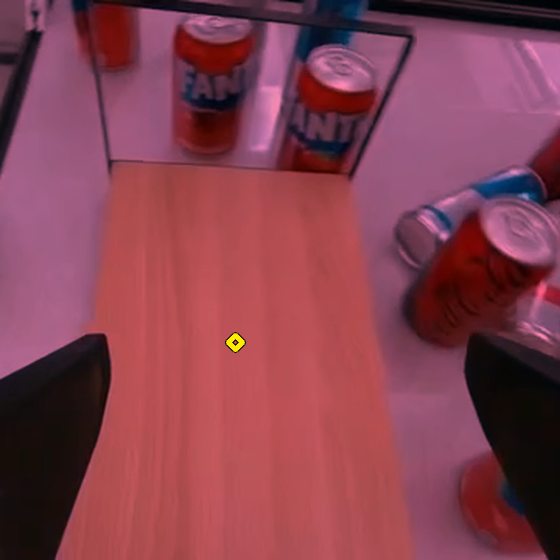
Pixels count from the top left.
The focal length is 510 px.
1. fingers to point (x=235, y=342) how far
227 millimeters
